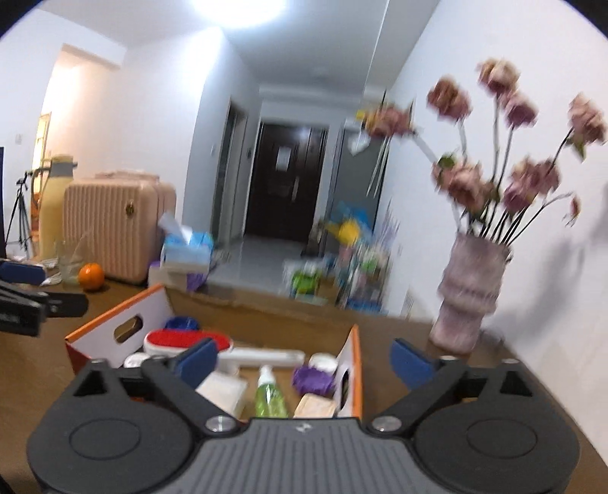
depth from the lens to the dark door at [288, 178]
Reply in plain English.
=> About 4.51m from the camera.
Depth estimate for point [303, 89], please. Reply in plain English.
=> Maybe 3.83m.
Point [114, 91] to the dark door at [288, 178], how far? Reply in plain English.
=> It's about 3.07m.
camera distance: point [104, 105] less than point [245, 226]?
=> Yep
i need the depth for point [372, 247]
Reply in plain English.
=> It's 2.15m away.
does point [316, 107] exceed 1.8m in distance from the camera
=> Yep
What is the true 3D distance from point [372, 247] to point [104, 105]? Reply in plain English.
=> Roughly 3.44m.
